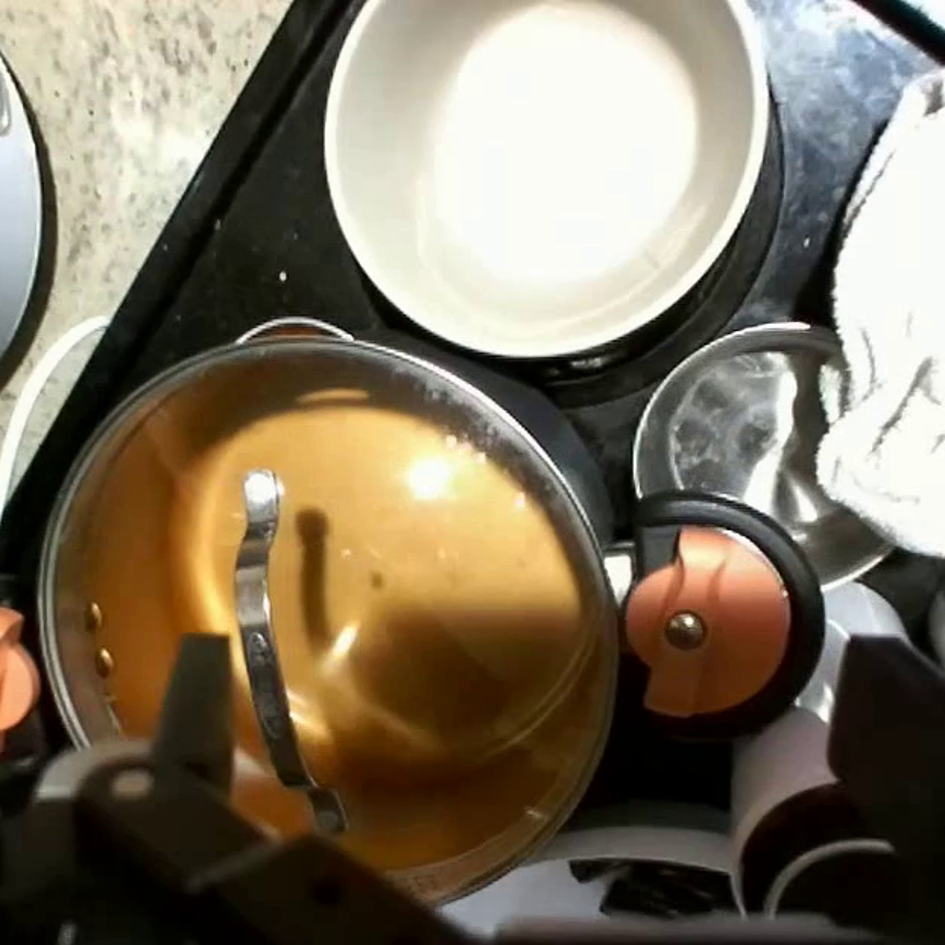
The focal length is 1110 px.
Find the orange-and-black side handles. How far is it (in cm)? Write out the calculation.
Location: (714, 616)
Edge pixels: (704, 736), (742, 505)
Size in the image = √((742 - 704)² + (736 - 505)²) = 234 px
True size ≈ 7.8 cm
Depth = focal length · true size / size in the image = 1110 · 7.8 / 234 = 37.0 cm
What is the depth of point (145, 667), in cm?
52.4
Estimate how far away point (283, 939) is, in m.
0.09
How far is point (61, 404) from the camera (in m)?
0.61
